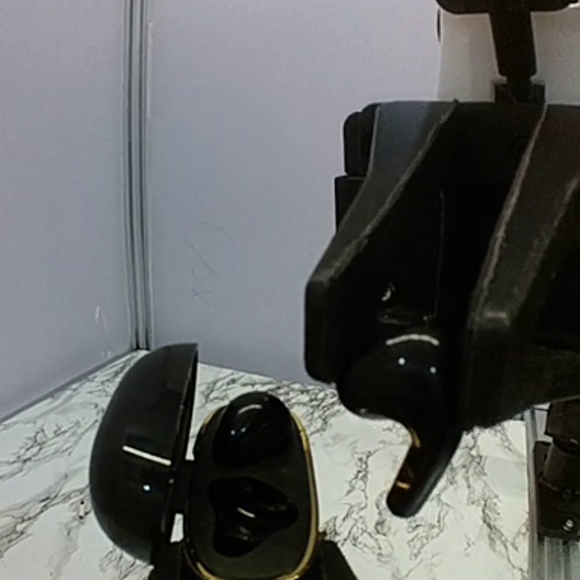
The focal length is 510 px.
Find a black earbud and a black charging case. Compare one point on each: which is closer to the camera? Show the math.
Black earbud: at (253, 435), depth: about 9.0 cm
Black charging case: at (246, 576), depth: about 7.0 cm
Compare the depths: 7.0 < 9.0
Answer: black charging case
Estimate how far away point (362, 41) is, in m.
0.703
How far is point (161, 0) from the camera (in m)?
0.838
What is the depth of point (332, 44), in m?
0.725
